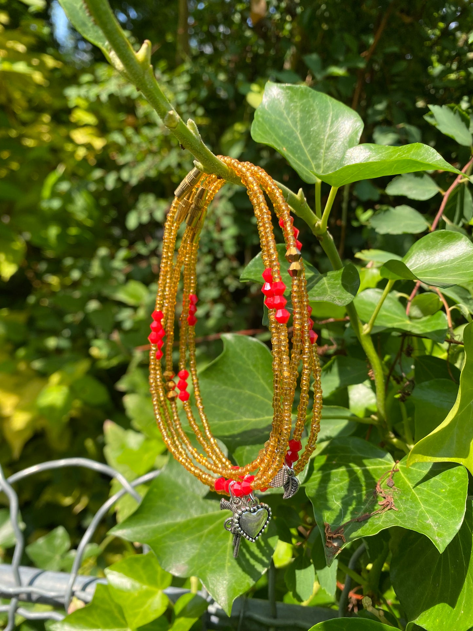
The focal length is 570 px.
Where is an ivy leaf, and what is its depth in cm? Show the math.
Position in the image: (330, 138)
Edges: (257, 112), (457, 172)
Size in pixels = √((457 − 257)² + (172 − 112)²) = 209 px
True size ≈ 6.5 cm
Distance from the camera = focal length × true size ÷ size in pixels = 570 × 6.5 ÷ 209 = 17.7 cm
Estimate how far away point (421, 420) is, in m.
0.175
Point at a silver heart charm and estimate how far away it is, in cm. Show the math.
Position in the image: (251, 521)
Edges: (236, 532), (270, 508)
Size in pixels = √((270 − 236)² + (532 − 508)²) = 42 px
True size ≈ 1.2 cm
Distance from the camera = focal length × true size ÷ size in pixels = 570 × 1.2 ÷ 42 = 16.3 cm
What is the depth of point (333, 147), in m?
0.176
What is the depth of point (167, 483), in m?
0.210
